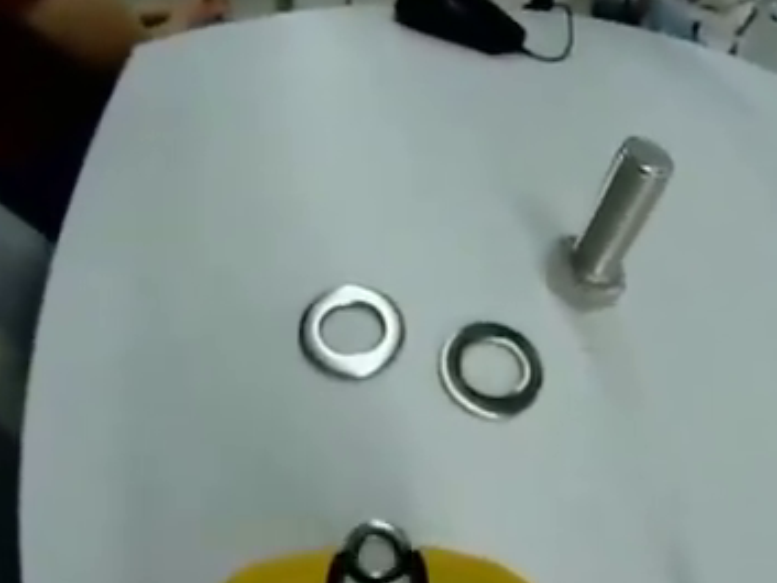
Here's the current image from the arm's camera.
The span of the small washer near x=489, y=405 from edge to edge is 1.4 in.
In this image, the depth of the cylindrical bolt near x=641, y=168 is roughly 4.5 in.
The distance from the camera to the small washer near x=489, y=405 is 5.7 in.
